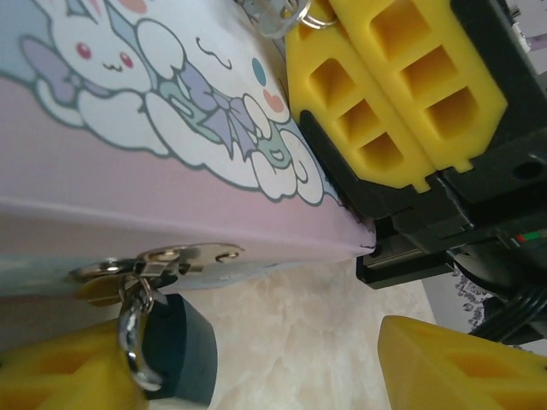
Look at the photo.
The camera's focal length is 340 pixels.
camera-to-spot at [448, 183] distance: 8.8 centimeters
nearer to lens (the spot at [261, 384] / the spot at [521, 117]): The spot at [521, 117]
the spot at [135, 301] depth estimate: 7.1 centimeters
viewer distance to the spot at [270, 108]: 8.6 centimeters
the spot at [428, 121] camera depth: 7.9 centimeters
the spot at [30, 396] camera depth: 6.0 centimeters
